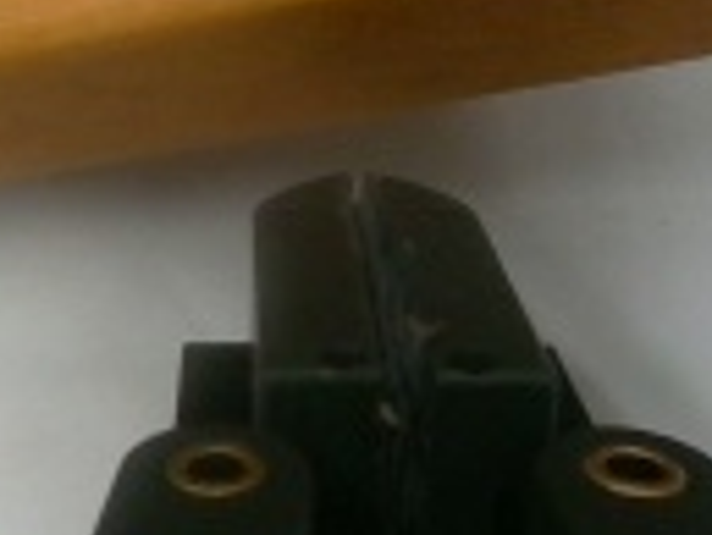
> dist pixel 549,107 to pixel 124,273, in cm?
5.4
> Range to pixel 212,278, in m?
0.134
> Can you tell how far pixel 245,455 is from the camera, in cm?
7.3
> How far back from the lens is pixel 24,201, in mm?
137
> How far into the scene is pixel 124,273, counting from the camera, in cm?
13.4
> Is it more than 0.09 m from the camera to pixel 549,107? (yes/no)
yes
